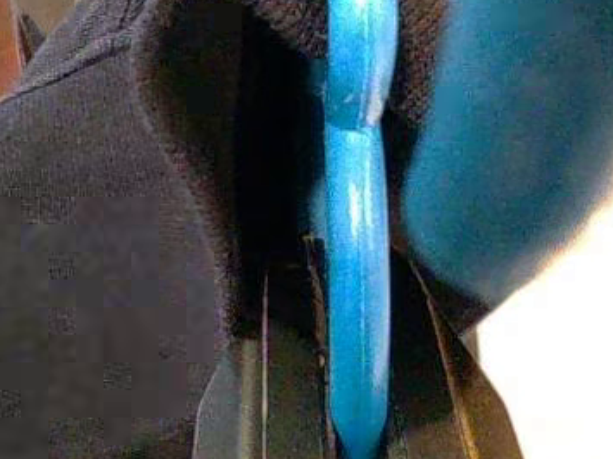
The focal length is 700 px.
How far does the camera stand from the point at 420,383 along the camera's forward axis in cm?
7.2

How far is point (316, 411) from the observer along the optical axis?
7.1 cm

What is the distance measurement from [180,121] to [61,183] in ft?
0.15

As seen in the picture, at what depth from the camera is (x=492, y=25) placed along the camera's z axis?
6.6 cm

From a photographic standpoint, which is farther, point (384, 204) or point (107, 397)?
point (107, 397)

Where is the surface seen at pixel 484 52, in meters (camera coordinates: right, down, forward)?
(0.017, -0.017, 0.067)

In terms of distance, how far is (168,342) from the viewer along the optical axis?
0.11 metres

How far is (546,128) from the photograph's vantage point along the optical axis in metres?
0.07

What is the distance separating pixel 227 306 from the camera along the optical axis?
0.270ft

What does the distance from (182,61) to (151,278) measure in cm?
4.8

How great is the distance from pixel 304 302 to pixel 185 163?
0.068 feet

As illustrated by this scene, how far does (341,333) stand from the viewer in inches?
2.68

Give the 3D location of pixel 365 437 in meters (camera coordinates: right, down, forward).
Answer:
(0.005, 0.020, 0.069)

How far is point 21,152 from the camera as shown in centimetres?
11.0

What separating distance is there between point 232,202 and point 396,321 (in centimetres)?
2.2

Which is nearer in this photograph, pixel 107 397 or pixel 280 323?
pixel 280 323

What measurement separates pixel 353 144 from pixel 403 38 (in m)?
0.01

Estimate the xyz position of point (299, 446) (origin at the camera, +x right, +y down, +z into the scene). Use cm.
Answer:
(-0.1, 2.0, 6.8)

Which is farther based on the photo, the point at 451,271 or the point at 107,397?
the point at 107,397

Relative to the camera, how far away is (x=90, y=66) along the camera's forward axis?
0.11 m
